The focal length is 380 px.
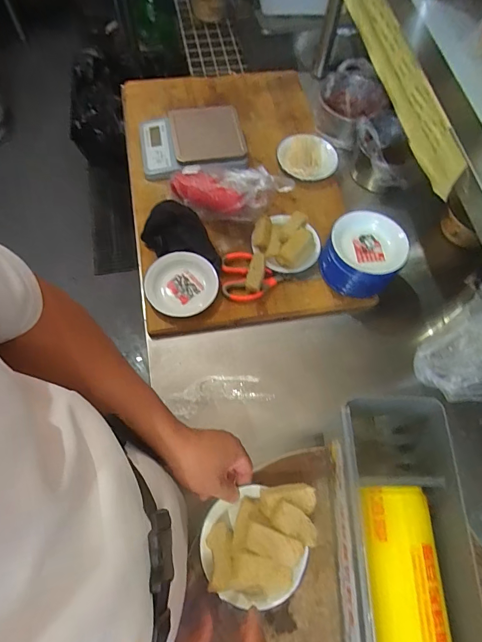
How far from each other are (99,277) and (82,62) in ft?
2.582

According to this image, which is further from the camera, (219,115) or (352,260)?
(219,115)

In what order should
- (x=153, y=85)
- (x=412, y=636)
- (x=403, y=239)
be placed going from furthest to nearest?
(x=153, y=85) → (x=403, y=239) → (x=412, y=636)

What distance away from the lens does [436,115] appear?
1.873ft

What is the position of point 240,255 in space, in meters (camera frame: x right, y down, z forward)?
(-0.002, -0.128, 0.738)

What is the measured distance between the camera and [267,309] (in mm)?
716

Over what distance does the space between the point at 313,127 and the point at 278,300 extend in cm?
50.2

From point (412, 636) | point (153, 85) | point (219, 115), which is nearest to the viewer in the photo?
point (412, 636)

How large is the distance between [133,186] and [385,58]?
55.3 centimetres

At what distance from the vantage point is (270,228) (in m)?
0.737

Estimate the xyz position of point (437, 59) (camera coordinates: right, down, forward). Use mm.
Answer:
(379, -505, 733)

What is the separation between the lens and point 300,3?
1103 mm

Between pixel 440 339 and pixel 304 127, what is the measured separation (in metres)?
0.705

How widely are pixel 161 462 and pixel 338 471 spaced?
21.9 centimetres

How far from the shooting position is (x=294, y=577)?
1.428 feet

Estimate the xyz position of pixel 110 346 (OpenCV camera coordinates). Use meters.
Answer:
(-0.153, 0.029, 0.441)

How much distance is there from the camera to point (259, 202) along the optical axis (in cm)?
73.9

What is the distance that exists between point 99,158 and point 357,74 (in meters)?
0.901

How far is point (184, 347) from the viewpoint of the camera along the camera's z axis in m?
0.697

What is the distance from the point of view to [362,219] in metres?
0.685

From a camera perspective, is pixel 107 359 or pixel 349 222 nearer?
pixel 107 359

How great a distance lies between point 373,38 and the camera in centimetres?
75.6

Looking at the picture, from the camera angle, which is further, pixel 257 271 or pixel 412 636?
pixel 257 271
